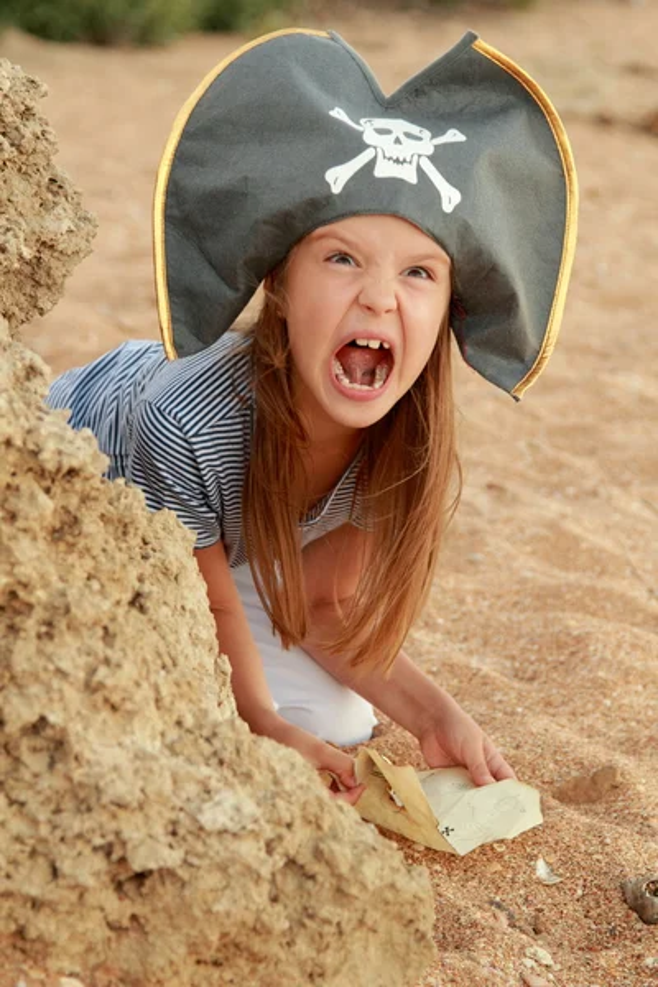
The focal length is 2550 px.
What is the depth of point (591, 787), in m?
1.949
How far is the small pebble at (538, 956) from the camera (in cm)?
172.3
